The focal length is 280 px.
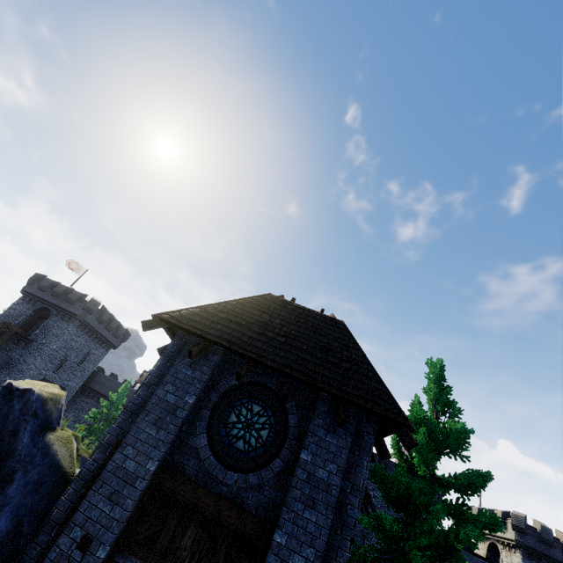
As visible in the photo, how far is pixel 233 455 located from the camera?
669 centimetres

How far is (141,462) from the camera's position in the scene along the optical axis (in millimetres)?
6180

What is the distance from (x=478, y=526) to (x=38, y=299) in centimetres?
4920

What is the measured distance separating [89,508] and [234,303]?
5.90 metres

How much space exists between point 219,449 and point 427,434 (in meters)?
6.89

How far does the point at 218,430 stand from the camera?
698 centimetres

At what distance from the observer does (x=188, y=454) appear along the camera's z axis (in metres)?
6.55

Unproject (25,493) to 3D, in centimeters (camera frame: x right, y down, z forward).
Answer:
(-531, 441, 585)

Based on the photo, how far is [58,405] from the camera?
7.48 m

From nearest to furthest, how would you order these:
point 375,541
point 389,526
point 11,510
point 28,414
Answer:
1. point 11,510
2. point 28,414
3. point 389,526
4. point 375,541

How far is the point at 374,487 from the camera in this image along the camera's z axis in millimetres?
36875

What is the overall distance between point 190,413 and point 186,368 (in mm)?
1118

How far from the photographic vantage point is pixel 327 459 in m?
6.33

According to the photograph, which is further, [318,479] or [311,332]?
[311,332]

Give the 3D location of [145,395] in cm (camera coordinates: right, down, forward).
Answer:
(-345, 289, 715)

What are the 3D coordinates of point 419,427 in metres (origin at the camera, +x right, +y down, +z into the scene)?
(4.70, 5.00, 9.60)

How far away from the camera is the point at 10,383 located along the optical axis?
711cm

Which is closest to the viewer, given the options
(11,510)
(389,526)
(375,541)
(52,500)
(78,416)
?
(11,510)

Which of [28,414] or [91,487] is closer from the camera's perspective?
[91,487]

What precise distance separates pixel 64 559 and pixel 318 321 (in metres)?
8.01

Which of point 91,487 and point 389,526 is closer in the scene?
point 91,487

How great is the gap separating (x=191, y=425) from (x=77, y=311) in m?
39.2

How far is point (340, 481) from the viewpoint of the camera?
6125 mm
